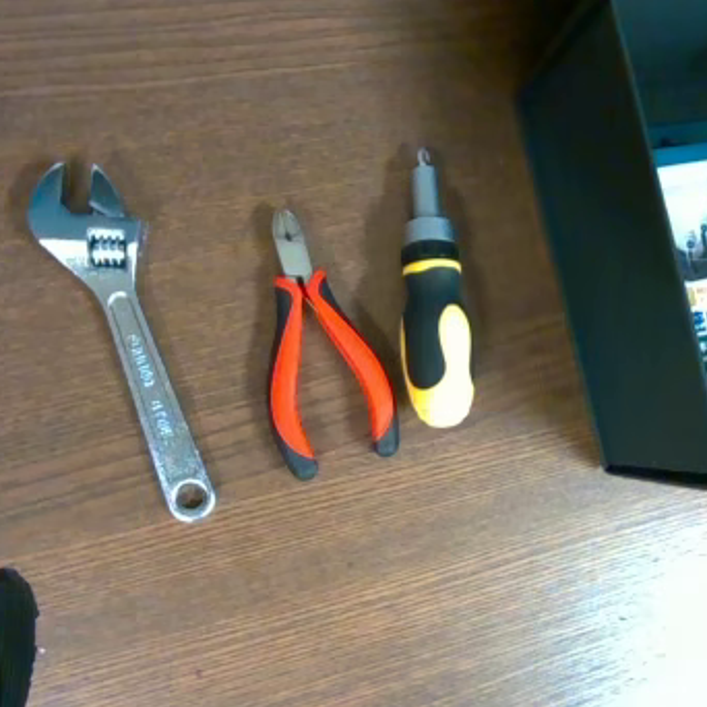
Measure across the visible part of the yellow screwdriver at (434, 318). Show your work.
Real size: about 11.9 cm
Opposite edges: (428, 153), (439, 426)
Size in the image = sqrt((439 - 428)^2 + (426 - 153)^2) = 273 px
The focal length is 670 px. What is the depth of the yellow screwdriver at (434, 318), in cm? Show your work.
Depth = focal length * real size / size in the image = 670 * 11.9 / 273 = 29.2 cm
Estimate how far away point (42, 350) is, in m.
0.264
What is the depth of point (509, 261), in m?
0.308
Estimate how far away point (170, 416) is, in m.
0.266
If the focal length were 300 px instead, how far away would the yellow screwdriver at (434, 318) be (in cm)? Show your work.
Depth = focal length * real size / size in the image = 300 * 11.9 / 273 = 13.1 cm
